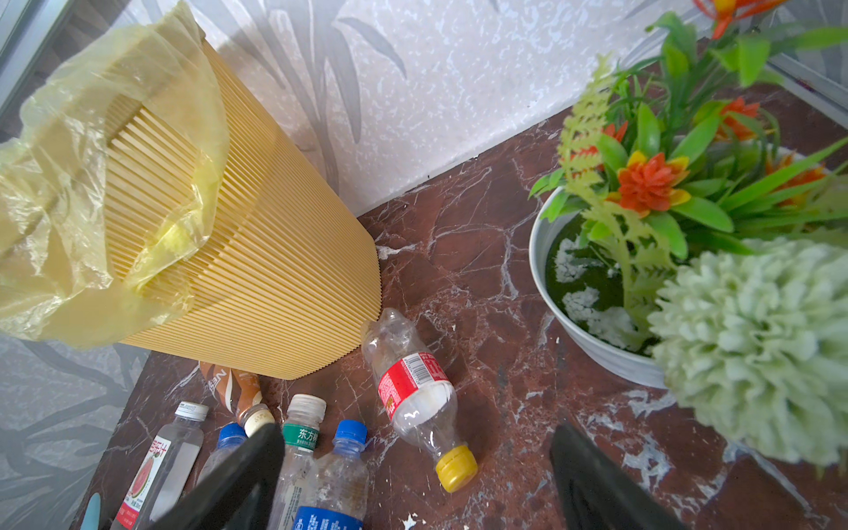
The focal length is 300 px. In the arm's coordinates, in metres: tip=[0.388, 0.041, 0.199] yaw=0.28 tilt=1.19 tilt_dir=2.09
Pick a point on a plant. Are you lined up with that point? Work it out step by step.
Plant: at (643, 183)
Spot straight below the gripper: (538, 478)
Offset right in the picture ≈ 0.099 m
Offset up in the picture ≈ 0.083 m
Picture right, in the arm's axes = (cos(yaw), sin(yaw)) = (cos(0.28), sin(0.28)) = (0.961, 0.276)
Picture up, in the arm's axes = (-sin(yaw), cos(yaw)) = (-0.276, 0.961)
Move = offset right · picture right + offset up · picture up = 0.099 · (0.961, 0.276) + 0.083 · (-0.276, 0.961) = (0.072, 0.107) m
Target = tip + move = (0.388, 0.041) + (0.072, 0.107) = (0.460, 0.148) m
Length of the move = √(0.072² + 0.107²) = 0.129 m
Lined up (within 0.02 m)? 0.129 ≥ 0.02, so no
